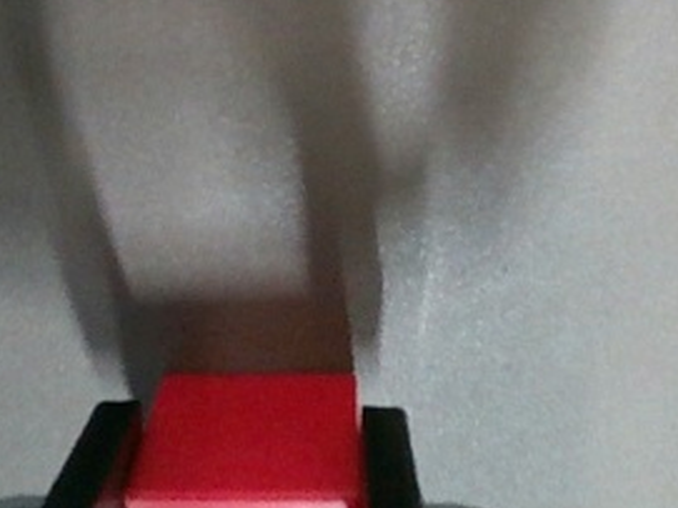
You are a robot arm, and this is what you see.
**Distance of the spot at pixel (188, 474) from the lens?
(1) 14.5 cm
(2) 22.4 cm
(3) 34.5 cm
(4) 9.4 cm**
(1) 14.5 cm

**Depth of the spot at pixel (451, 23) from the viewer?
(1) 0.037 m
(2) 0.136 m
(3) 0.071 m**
(2) 0.136 m

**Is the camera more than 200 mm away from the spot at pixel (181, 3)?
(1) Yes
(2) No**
(2) No

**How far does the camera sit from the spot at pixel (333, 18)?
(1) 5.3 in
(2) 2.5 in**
(1) 5.3 in

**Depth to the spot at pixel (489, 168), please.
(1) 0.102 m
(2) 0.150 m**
(2) 0.150 m

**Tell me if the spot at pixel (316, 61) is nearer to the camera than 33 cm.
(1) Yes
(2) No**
(1) Yes

